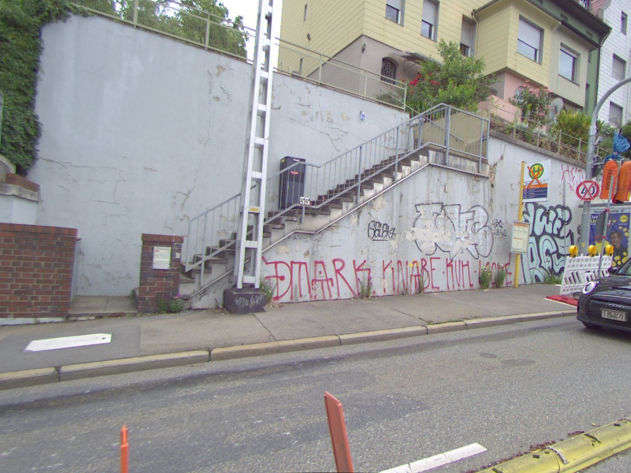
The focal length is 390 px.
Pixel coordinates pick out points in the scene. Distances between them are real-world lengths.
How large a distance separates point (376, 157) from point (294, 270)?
15.3ft

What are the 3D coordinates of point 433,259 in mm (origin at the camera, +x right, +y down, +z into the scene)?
(3026, 567, 9792)

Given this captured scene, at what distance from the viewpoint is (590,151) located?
15.3 meters

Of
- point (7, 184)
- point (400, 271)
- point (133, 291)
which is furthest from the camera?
point (400, 271)

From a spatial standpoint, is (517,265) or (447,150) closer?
(447,150)

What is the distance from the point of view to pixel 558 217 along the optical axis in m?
12.7

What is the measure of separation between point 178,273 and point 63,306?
5.91 feet

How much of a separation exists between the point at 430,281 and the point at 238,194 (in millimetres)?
5280

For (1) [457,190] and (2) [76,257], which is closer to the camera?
(2) [76,257]

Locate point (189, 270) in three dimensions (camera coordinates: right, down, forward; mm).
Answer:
(-2255, 584, 7066)

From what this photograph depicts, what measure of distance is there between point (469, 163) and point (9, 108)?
33.5 feet

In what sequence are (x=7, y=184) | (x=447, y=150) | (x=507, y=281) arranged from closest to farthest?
(x=7, y=184) < (x=447, y=150) < (x=507, y=281)

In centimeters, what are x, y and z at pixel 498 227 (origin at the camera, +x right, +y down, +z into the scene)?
(534, -25, 1110)

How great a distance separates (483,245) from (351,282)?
4.48 metres

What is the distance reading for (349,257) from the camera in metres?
8.65

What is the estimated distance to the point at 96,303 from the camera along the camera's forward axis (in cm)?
685

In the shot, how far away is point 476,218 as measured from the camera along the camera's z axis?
10617mm

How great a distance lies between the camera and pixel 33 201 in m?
7.35

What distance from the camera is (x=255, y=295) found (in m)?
7.02

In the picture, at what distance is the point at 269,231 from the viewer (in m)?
7.85

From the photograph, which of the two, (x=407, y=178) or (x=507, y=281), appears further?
(x=507, y=281)

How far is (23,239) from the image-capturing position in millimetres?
6071

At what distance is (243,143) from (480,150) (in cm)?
716
